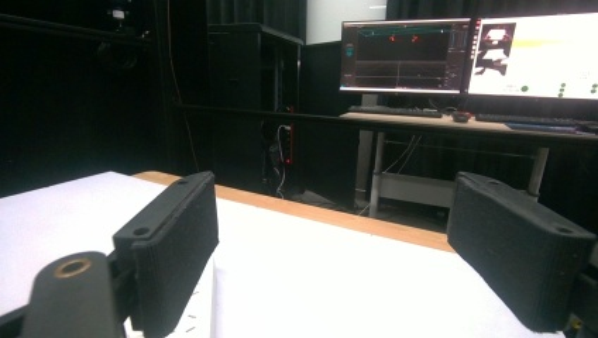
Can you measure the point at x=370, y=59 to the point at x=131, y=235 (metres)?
1.82 m
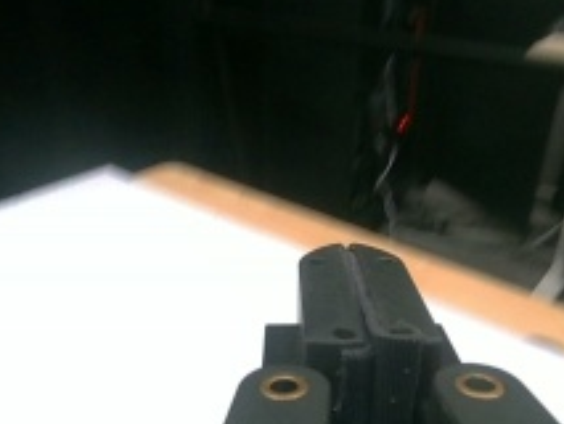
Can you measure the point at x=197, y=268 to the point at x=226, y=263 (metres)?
0.03 m
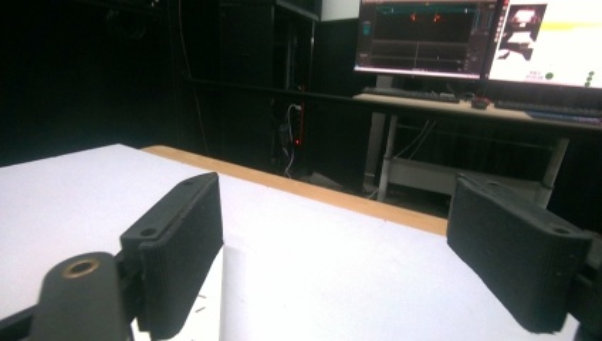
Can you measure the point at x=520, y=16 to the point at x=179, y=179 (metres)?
1.66 m
